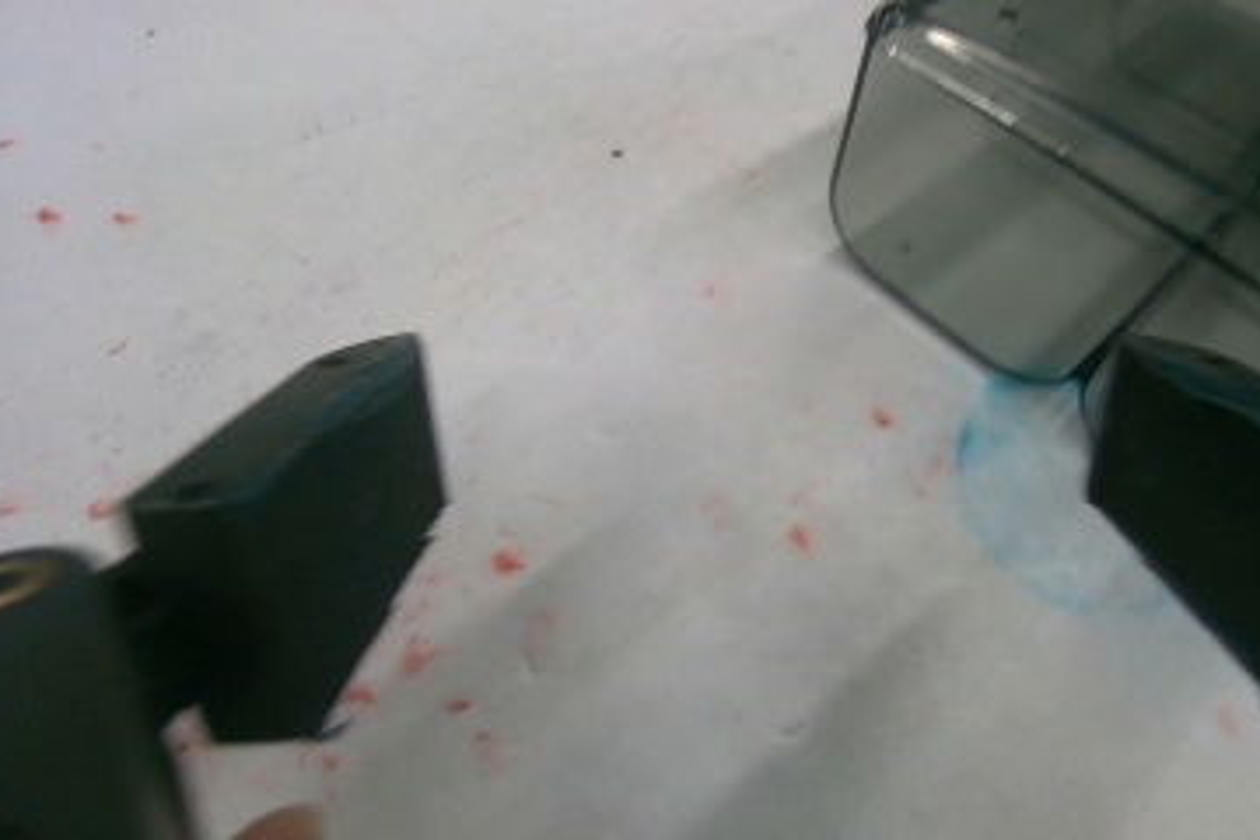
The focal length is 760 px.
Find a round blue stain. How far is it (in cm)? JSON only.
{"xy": [1044, 533], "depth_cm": 13.0}
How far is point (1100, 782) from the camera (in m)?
0.109
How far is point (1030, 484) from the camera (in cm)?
13.5
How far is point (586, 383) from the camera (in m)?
0.135
